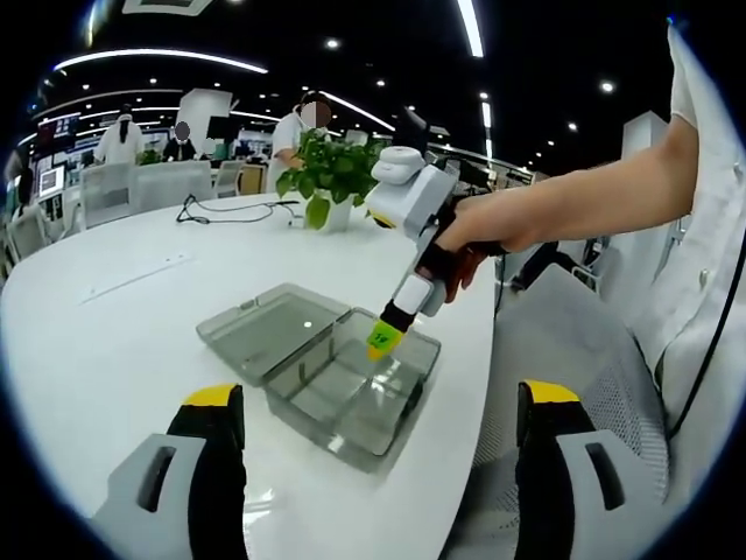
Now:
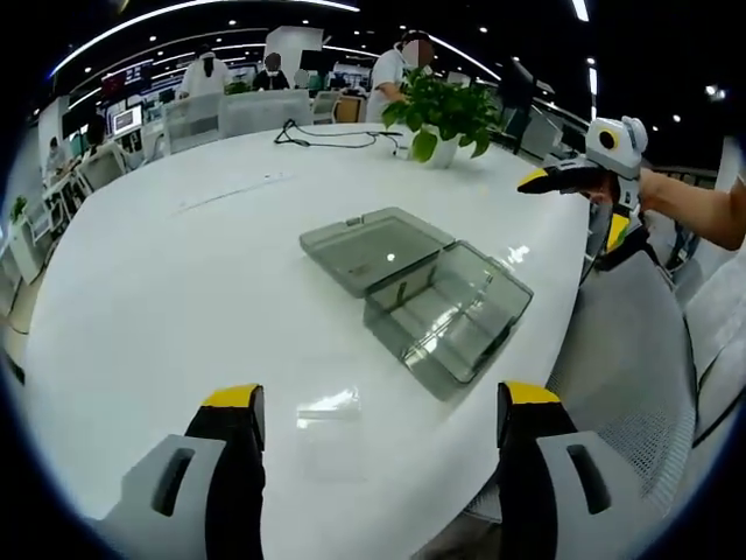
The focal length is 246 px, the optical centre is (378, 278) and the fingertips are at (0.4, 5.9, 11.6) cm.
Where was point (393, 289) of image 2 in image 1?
[292, 372]
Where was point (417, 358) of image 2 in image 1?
[332, 436]
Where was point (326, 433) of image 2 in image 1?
[263, 527]
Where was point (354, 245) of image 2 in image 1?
[251, 330]
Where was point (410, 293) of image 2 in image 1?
[313, 371]
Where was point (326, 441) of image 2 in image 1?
[264, 537]
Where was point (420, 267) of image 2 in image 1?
[316, 344]
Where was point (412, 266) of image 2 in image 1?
[306, 345]
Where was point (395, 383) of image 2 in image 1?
[314, 466]
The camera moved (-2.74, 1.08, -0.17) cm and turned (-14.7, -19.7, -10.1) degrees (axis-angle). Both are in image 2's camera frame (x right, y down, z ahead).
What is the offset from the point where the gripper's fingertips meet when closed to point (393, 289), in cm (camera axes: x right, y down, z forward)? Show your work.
Match in image 1: (292, 372)
Lens distortion: too large to triangulate
Depth ≈ 24.2 cm
Right of the camera = (x - centre x) × depth / focal length = (393 - 378) × 24.2 / 246 = 1.5 cm
Down from the camera = (y - centre y) × depth / focal length = (289 - 278) × 24.2 / 246 = 1.1 cm
Offset = (right, down, depth) - fingertips = (1.5, 1.1, 24.2) - (0.4, 5.9, 11.6) = (1.1, -4.8, 12.6) cm
Between the fingers? no
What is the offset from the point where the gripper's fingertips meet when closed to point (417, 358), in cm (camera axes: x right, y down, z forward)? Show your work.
Match in image 1: (332, 436)
Lens distortion: too large to triangulate
Depth ≈ 18.4 cm
Right of the camera ≈ 3.1 cm
Down from the camera ≈ 6.3 cm
Offset = (right, down, depth) - fingertips = (3.1, 6.3, 18.4) - (0.4, 5.9, 11.6) = (2.7, 0.4, 6.8) cm
Between the fingers? no
